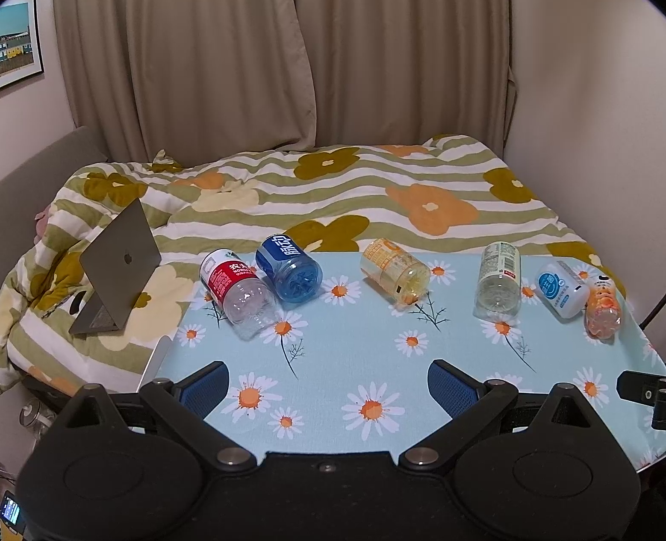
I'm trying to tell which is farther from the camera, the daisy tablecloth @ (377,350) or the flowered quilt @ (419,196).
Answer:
the flowered quilt
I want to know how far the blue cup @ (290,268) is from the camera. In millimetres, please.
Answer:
398 mm
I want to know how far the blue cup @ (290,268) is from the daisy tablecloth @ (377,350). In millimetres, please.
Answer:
146 mm
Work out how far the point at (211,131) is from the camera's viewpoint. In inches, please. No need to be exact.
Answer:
55 in
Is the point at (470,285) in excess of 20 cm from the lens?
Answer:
yes
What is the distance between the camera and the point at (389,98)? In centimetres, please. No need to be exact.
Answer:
135 cm
